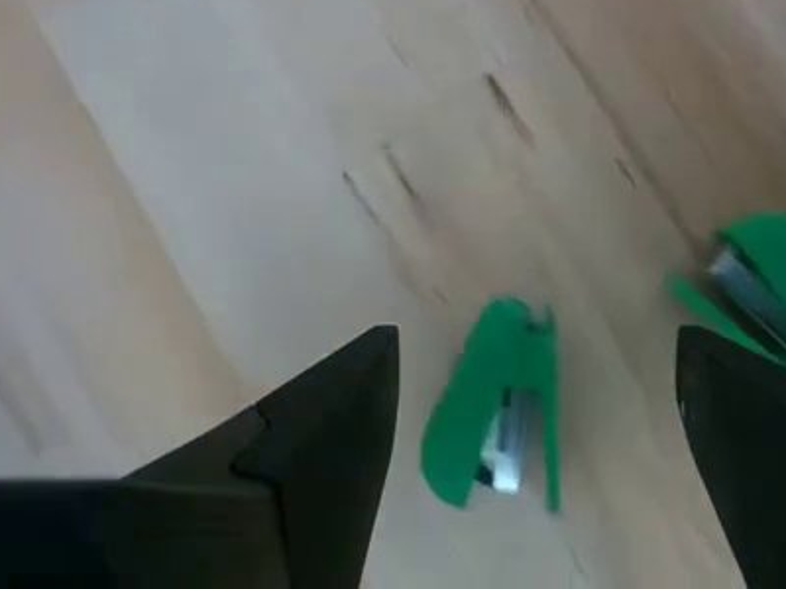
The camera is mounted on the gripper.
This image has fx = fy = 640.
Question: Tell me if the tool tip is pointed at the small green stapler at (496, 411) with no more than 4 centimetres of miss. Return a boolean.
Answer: true

